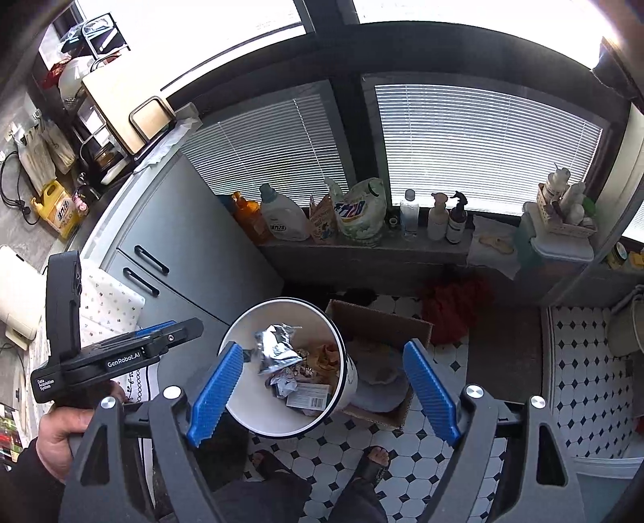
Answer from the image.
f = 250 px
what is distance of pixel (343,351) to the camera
35.7 centimeters.
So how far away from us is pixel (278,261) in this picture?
104.5 centimeters.
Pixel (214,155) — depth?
74.9 centimeters.
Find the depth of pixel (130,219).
44.7 centimeters.
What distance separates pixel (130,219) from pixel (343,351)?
55.1 centimeters.
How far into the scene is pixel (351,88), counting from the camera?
47.0 centimeters.
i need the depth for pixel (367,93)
47.3 centimeters.
